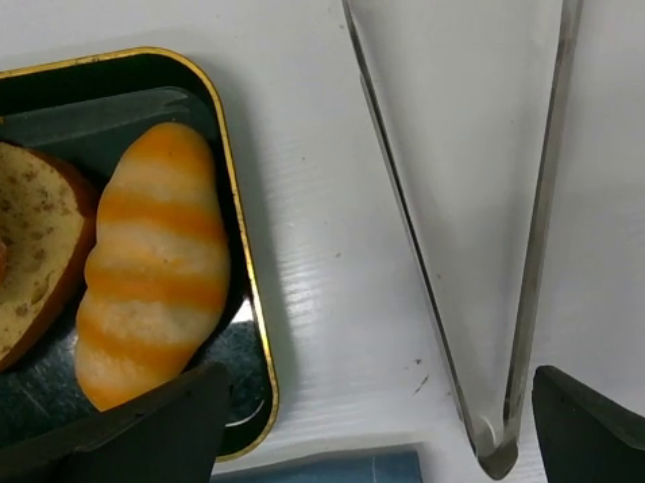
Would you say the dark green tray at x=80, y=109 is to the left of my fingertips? yes
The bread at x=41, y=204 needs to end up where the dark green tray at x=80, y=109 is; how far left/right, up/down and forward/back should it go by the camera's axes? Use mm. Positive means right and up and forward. 5, 47, 19
